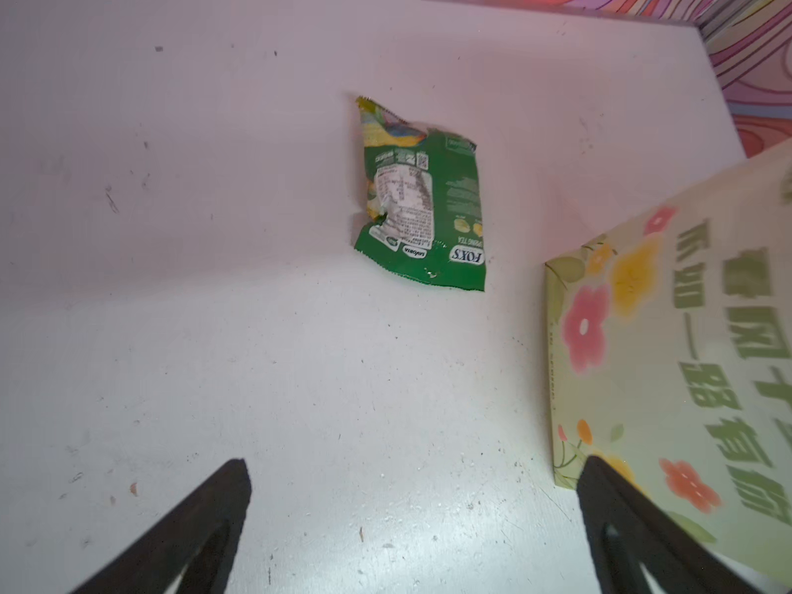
Q1. please estimate depth for the packet @ (422, 233)
A) 19 centimeters B) 28 centimeters
A1. B

Q2. quick check: the packet @ (422, 233) left or right of the tool tip
A) left B) right
A2. B

